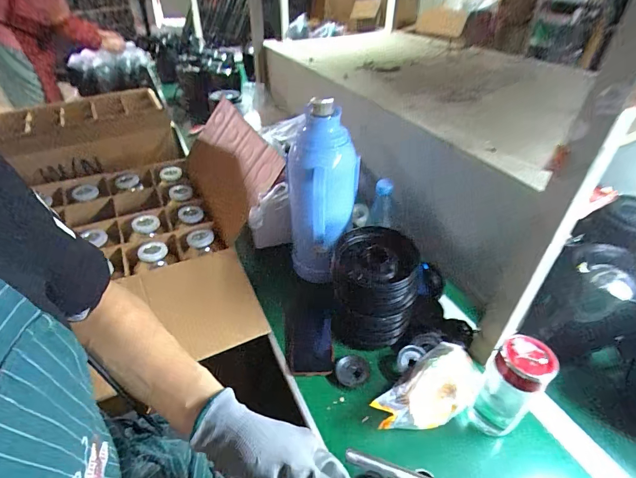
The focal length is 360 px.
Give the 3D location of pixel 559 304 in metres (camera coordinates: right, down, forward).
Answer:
(0.437, 0.119, 0.655)

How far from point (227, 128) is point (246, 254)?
0.346m

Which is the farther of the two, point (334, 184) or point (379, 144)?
point (379, 144)

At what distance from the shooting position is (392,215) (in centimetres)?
74.2

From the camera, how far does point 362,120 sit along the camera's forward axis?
2.502ft

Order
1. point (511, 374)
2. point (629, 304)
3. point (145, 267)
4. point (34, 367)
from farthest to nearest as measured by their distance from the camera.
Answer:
point (145, 267)
point (629, 304)
point (511, 374)
point (34, 367)

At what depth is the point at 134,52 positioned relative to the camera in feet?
6.740

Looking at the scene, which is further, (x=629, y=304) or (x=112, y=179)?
(x=112, y=179)

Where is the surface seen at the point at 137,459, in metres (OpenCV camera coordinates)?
(-0.213, 0.259, 0.425)

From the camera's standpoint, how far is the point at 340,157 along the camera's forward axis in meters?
0.656

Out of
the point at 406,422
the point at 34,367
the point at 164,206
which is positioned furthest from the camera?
the point at 164,206

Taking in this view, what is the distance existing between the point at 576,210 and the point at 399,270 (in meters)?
0.253

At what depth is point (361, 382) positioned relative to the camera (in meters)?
0.601

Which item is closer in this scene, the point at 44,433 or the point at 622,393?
the point at 44,433

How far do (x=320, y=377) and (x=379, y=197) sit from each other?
13.75 inches

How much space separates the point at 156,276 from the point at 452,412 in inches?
24.00

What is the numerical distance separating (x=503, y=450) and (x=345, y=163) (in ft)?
1.758

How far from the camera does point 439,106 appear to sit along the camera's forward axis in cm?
88.5

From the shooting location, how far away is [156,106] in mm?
1293

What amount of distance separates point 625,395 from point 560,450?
166mm

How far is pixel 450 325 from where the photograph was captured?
0.700m

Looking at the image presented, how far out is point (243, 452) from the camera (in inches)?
12.45

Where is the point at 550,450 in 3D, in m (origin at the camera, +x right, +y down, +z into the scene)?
(0.351, 0.319, 0.545)
